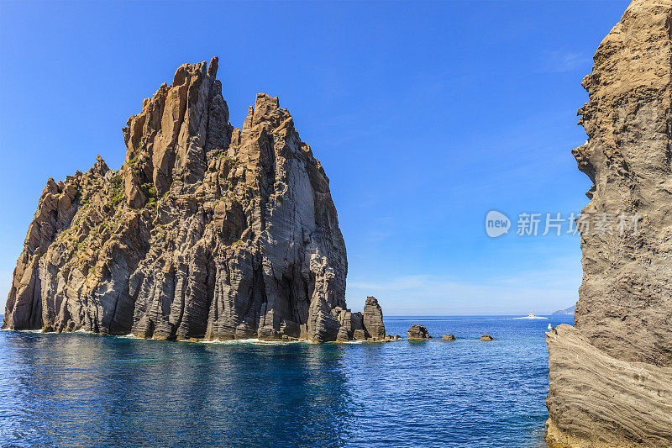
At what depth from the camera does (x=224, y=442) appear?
24.8 metres

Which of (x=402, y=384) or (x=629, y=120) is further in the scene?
(x=402, y=384)

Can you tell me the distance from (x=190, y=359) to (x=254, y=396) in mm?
24871

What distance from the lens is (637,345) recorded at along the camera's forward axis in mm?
19578

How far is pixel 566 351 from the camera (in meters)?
21.1

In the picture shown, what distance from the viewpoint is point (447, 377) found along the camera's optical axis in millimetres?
46781

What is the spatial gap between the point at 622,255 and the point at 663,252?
5.54 ft

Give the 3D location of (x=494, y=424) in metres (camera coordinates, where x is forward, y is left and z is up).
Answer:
(28.16, -10.87, -13.72)

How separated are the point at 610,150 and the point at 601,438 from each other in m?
14.3

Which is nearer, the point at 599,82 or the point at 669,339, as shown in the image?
the point at 669,339

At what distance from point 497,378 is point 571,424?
27585mm

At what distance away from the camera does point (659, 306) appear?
1925 centimetres

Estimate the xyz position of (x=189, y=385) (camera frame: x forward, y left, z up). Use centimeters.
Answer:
(4069, 1454, -1600)

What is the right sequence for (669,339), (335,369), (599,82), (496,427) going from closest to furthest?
1. (669,339)
2. (599,82)
3. (496,427)
4. (335,369)

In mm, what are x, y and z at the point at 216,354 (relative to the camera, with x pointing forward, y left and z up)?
(62312, 18186, -19781)

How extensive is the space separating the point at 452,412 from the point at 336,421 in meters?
9.31

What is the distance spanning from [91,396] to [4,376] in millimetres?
20119

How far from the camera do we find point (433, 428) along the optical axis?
27938 mm

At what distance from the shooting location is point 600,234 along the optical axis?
22.1 m

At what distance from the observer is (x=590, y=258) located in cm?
2258

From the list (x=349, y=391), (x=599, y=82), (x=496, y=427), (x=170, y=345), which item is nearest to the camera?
(x=599, y=82)

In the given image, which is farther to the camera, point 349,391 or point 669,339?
point 349,391

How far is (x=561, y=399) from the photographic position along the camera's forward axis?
20594mm
